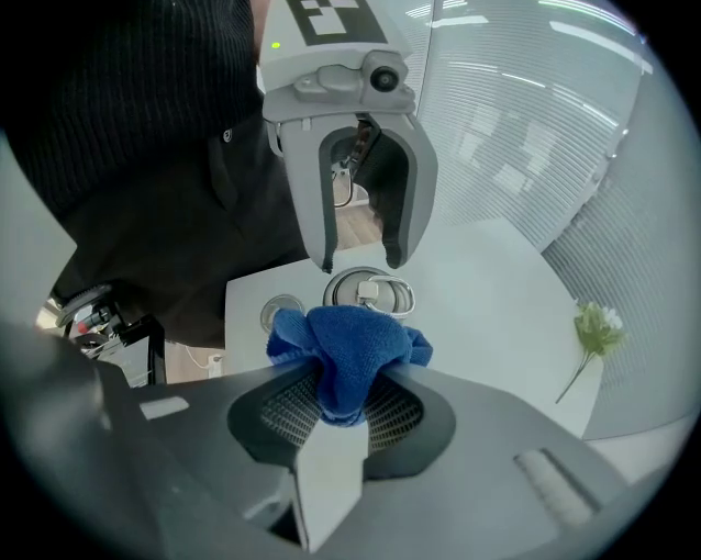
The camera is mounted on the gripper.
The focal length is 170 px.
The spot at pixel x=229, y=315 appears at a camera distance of twenty-one centimetres.
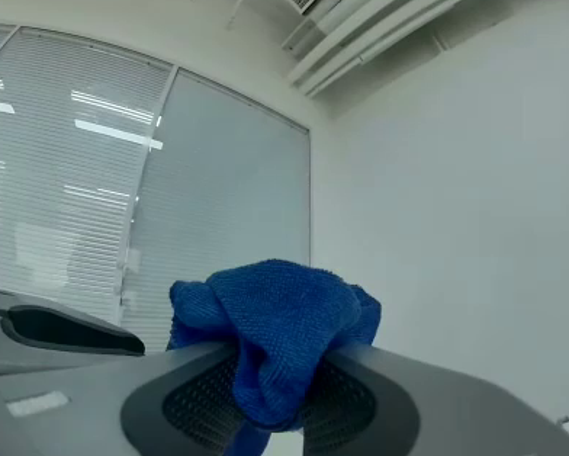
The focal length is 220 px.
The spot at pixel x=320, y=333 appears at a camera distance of eight centimetres.
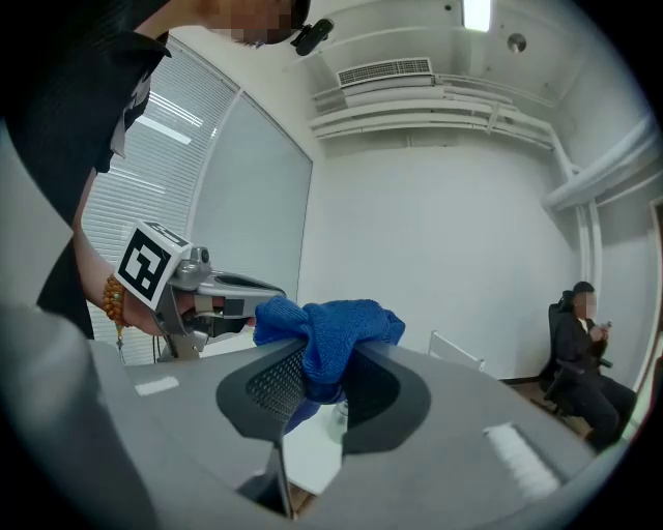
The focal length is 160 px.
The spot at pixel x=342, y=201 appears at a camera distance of one hundred fifty-nine centimetres.
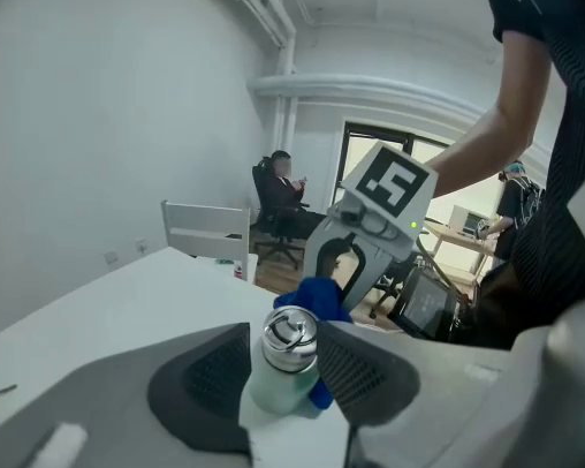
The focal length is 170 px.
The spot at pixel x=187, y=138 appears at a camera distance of one hundred twenty-one centimetres.
